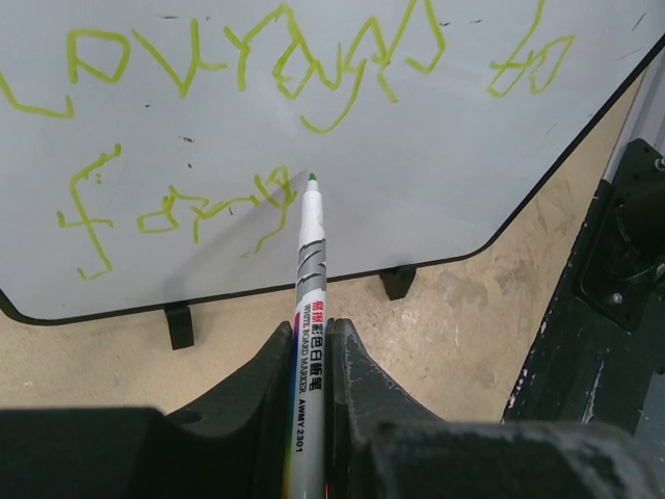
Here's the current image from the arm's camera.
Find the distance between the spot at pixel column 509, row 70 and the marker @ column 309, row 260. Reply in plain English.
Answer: distance from the spot at pixel column 509, row 70 to the marker @ column 309, row 260 is roughly 11.6 cm
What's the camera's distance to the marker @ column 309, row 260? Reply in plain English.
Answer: By my estimate, the marker @ column 309, row 260 is 15.2 cm from the camera.
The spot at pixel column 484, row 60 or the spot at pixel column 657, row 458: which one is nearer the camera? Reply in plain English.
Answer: Of the spot at pixel column 484, row 60 and the spot at pixel column 657, row 458, nearest the camera position is the spot at pixel column 484, row 60.
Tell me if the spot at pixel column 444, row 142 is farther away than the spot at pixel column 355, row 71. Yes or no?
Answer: yes
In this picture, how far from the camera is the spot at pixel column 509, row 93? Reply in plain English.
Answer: The depth of the spot at pixel column 509, row 93 is 19.3 cm.
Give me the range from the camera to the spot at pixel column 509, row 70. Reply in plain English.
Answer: Seen from the camera, the spot at pixel column 509, row 70 lies at a depth of 18.1 cm.
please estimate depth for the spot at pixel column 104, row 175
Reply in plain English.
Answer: The range from the camera to the spot at pixel column 104, row 175 is 16.7 cm.
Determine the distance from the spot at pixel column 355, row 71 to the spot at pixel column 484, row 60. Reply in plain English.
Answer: The distance separating the spot at pixel column 355, row 71 and the spot at pixel column 484, row 60 is roughly 5.4 cm.
